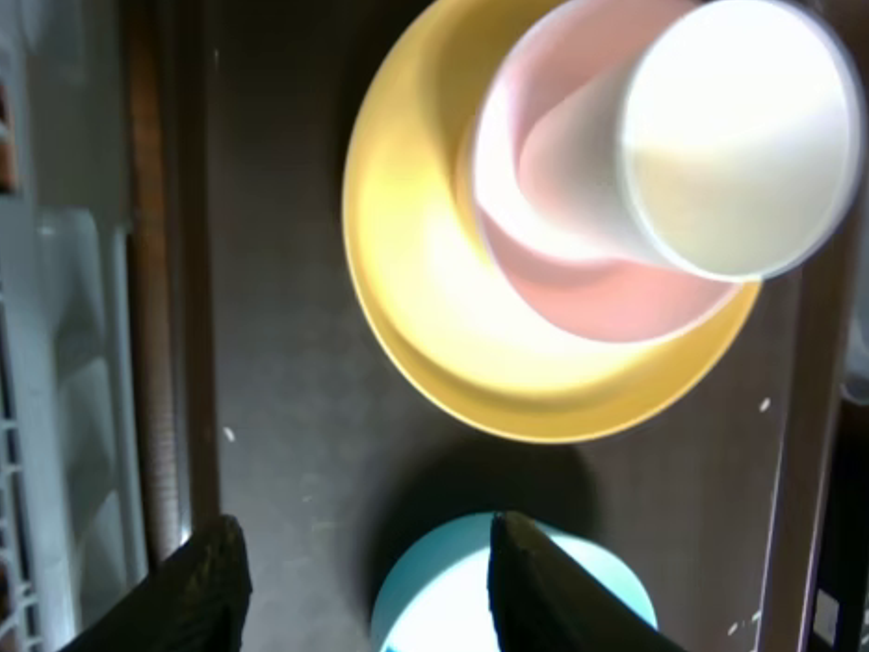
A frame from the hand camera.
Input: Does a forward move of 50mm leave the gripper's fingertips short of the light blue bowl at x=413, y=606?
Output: Yes
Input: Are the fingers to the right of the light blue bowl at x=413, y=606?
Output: No
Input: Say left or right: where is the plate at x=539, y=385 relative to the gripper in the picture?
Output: right
